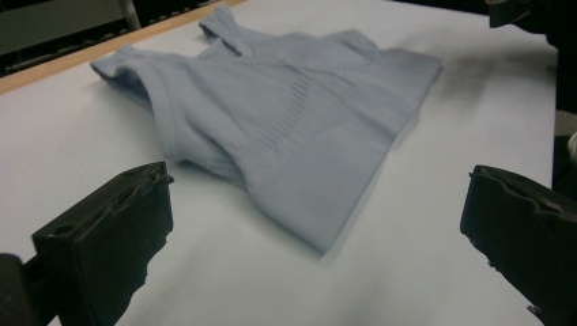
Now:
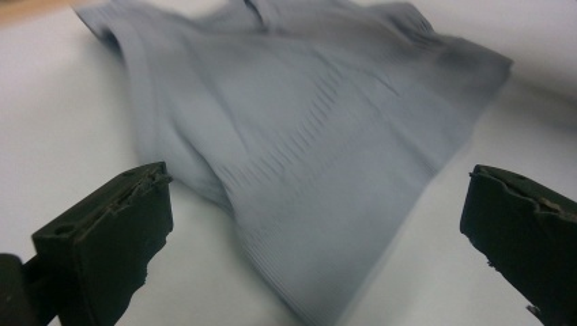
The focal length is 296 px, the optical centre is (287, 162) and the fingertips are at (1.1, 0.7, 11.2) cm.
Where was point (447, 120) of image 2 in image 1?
[397, 101]
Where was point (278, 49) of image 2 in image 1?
[257, 65]
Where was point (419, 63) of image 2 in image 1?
[369, 66]
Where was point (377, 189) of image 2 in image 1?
[350, 151]
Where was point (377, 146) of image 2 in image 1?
[345, 122]
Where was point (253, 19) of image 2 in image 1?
[233, 55]
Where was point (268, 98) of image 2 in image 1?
[255, 99]
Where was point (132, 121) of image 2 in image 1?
[148, 135]
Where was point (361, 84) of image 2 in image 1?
[325, 82]
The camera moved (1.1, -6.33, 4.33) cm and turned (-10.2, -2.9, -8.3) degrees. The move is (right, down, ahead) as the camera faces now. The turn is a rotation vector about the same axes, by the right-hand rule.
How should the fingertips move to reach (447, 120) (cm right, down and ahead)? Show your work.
In image 1: (397, 101)
Lens distortion: small
With the camera's turn undone = (397, 101) rotated by (10.2, 2.9, 8.3) degrees = (433, 61)
Disparity in y = 61 - 120 = -59 px
Pixels from centre = 61 - 162 = -101 px
Depth = (focal length * move down - pixels from centre * move ahead) / disparity = (296 * (-6.33) - (-101) * 4.33) / (-59) = (-1873.68 - (-437.33)) / (-59) = -1436.35 / (-59) = 24.3 cm
Right of the camera = (x - centre x) * depth / focal length = (447 - 287) * 24.3 / 296 = 13.1 cm
Down from the camera = (y - centre y) * depth / focal length = (120 - 162) * 24.3 / 296 = -3.4 cm
From the fingertips = (right, down, depth) - fingertips = (13.1, -3.4, 24.3) - (1.1, 0.7, 11.2) = (12.0, -4.1, 13.1) cm
Would the fingertips close on that exact spot? no
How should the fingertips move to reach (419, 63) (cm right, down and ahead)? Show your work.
In image 1: (369, 66)
Lens distortion: small
With the camera's turn undone = (369, 66) rotated by (10.2, 2.9, 8.3) degrees = (411, 17)
Disparity in y = 17 - 63 = -46 px
Pixels from centre = 17 - 162 = -145 px
Depth = (focal length * move down - pixels from centre * move ahead) / disparity = (296 * (-6.33) - (-145) * 4.33) / (-46) = (-1873.68 - (-627.85)) / (-46) = -1245.83 / (-46) = 27.1 cm
Right of the camera ≈ 12.2 cm
Down from the camera ≈ -9.2 cm
From the fingertips = (right, down, depth) - fingertips = (12.2, -9.2, 27.1) - (1.1, 0.7, 11.2) = (11.1, -9.9, 15.9) cm
Would the fingertips close on that exact spot? no
